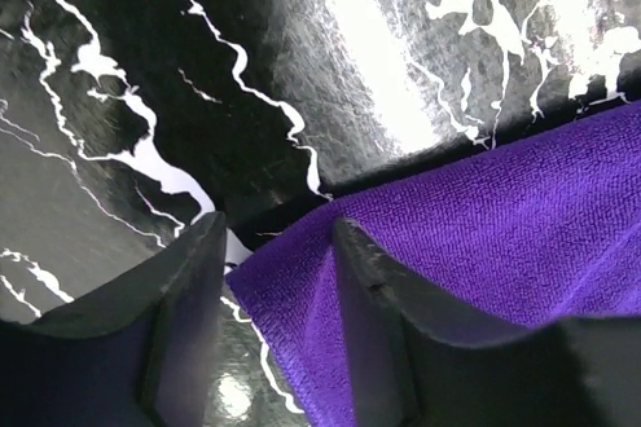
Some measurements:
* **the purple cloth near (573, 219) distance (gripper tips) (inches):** 3.6
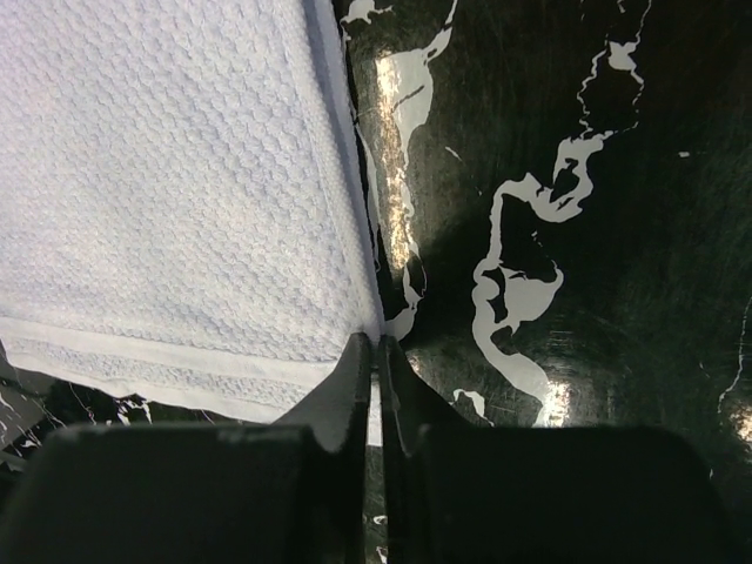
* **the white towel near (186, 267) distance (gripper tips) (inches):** 2.8
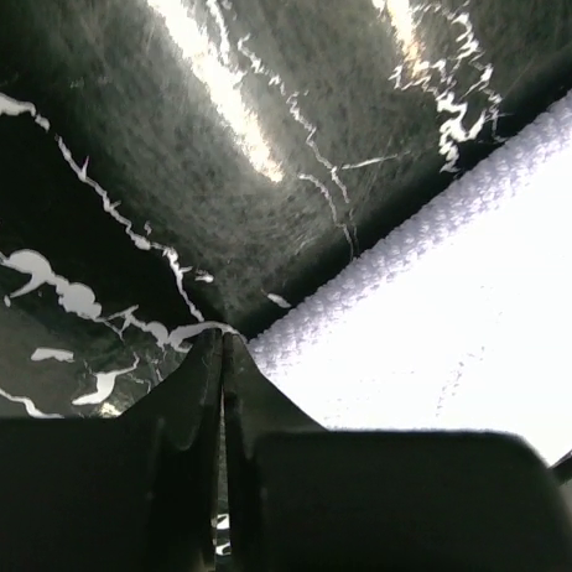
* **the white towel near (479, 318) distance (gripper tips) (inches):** 4.1
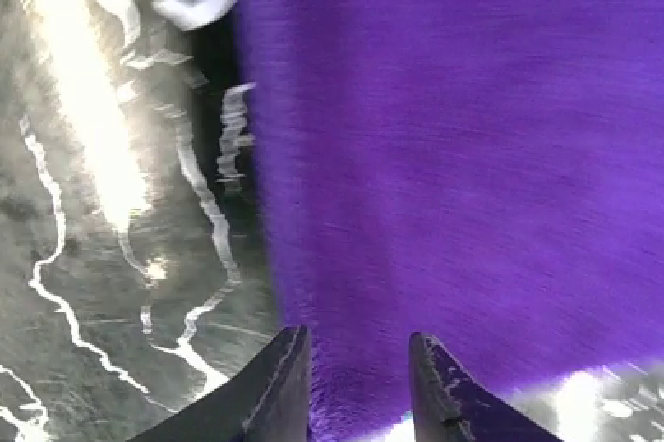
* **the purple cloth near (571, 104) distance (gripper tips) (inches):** 3.0
